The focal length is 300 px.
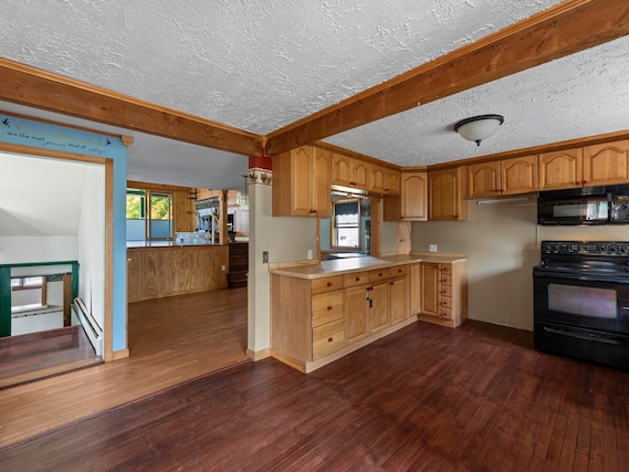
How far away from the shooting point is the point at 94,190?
337 cm

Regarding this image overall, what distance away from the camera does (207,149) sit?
346cm

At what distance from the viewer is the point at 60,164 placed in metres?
3.63

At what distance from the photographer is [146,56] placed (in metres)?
1.62

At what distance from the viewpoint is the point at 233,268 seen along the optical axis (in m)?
6.82

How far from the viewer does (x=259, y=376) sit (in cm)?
271

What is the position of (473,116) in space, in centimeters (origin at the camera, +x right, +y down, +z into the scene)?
(130, -98, 248)

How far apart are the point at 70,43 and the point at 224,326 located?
3386 mm

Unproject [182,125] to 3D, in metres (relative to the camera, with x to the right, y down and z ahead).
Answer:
(-1.08, -0.90, 2.44)

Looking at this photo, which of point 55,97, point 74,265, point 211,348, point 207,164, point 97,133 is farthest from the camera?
point 74,265

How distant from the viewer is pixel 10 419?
79.3 inches

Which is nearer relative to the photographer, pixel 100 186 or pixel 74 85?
pixel 74 85

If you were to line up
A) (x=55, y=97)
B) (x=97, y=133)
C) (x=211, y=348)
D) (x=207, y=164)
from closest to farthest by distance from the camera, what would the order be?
(x=55, y=97) → (x=97, y=133) → (x=211, y=348) → (x=207, y=164)

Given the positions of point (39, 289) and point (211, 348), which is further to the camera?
point (39, 289)

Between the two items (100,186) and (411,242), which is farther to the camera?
(411,242)

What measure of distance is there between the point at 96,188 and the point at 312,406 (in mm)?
3142

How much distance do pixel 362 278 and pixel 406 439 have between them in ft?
5.23

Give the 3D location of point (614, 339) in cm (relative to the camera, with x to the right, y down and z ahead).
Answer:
(278, 96, 286)

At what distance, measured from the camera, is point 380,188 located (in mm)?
4055

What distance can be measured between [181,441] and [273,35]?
2364 mm

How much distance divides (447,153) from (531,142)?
81cm

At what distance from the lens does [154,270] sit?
5597mm

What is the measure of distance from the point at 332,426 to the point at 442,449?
0.68 meters
